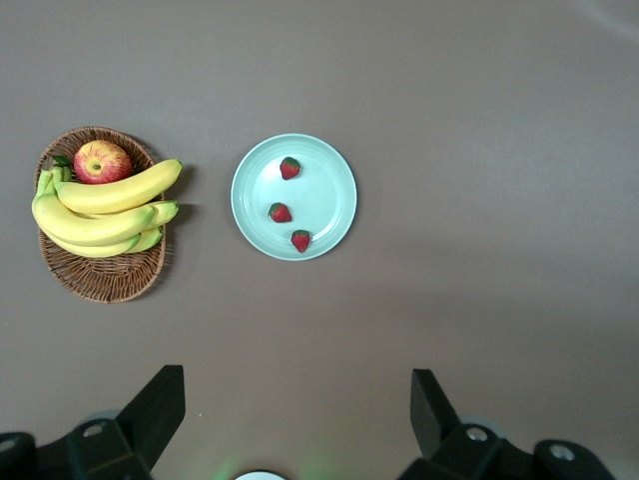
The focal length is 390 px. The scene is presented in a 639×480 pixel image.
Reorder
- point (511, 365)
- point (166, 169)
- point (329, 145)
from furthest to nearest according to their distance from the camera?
1. point (511, 365)
2. point (329, 145)
3. point (166, 169)

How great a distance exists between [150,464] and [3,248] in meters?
0.712

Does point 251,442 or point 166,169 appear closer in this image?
point 166,169

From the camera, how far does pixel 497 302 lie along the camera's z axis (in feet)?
2.161

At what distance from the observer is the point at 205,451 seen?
711 mm

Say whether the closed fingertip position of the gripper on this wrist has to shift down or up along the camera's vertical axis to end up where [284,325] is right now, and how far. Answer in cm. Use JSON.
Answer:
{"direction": "down", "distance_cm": 7.7}

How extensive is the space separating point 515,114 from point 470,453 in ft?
2.082

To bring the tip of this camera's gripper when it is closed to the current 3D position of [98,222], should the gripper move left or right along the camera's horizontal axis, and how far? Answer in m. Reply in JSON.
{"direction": "left", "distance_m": 0.306}

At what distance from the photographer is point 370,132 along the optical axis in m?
0.616

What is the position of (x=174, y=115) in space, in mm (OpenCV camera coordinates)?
(-236, -205, 613)

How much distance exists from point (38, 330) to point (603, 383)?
100.3cm

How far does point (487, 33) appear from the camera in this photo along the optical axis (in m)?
0.591

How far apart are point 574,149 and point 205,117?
595 millimetres

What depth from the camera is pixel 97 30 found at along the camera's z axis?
59.3cm

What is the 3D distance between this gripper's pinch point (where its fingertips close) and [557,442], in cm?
9.7

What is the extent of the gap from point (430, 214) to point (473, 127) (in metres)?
0.152

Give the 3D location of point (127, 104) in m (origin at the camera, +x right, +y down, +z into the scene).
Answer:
(-0.310, -0.222, 0.610)

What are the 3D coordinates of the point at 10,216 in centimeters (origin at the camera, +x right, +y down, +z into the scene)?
(-52.2, -4.7, 64.2)

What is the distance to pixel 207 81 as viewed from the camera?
60.4cm

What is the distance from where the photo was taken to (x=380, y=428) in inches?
27.50

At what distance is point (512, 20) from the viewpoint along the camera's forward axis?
588 millimetres

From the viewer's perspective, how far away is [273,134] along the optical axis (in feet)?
2.025

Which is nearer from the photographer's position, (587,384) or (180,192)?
(180,192)

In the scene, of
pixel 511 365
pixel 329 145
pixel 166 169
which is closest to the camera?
pixel 166 169

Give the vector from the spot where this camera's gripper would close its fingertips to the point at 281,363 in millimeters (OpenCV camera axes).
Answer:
(-63, 147, 515)

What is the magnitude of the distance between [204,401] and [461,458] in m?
0.688

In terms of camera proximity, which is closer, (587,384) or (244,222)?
(244,222)
